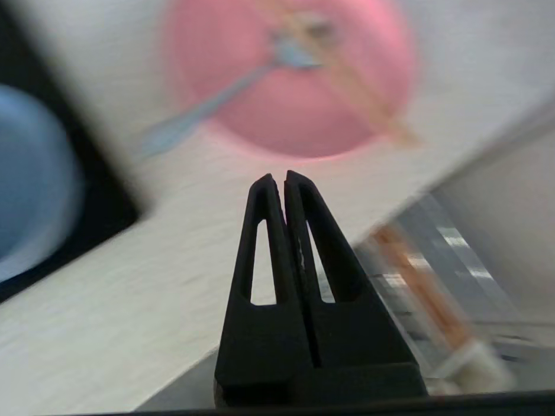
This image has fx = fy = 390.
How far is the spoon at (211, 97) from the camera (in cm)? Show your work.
True size: about 14.7 cm
Edges: (145, 135), (301, 47)
Apparent size = sqrt((301 - 145)^2 + (135 - 47)^2) = 179 px
Distance = focal length * true size / apparent size = 390 * 14.7 / 179 = 32.0 cm
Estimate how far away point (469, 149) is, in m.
0.338
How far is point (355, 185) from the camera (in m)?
0.310
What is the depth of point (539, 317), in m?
0.712
